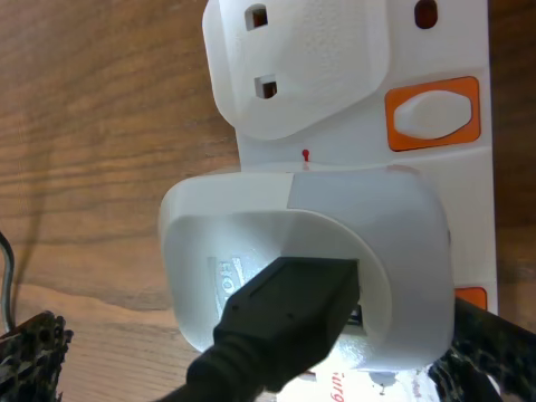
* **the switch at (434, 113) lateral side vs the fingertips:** right
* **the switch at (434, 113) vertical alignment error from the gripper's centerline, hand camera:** up: 54 mm
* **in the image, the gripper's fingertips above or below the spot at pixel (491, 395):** above
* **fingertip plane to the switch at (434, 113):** 17 mm
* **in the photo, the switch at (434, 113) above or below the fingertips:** above
